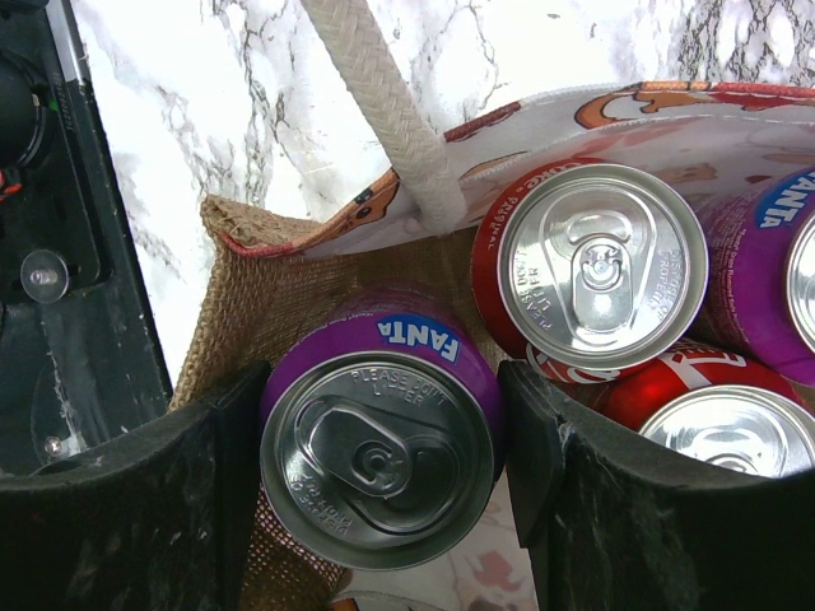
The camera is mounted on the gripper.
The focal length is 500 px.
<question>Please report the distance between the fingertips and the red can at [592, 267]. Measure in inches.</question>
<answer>Around 2.5 in, I'd say.</answer>
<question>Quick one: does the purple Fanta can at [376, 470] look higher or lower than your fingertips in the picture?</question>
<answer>In the picture, the purple Fanta can at [376, 470] appears lower than the fingertips.</answer>
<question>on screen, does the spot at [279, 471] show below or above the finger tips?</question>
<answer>In the image, the spot at [279, 471] is below the finger tips.</answer>
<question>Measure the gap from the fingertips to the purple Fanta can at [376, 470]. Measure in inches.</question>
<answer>The fingertips are 1.6 in from the purple Fanta can at [376, 470].</answer>
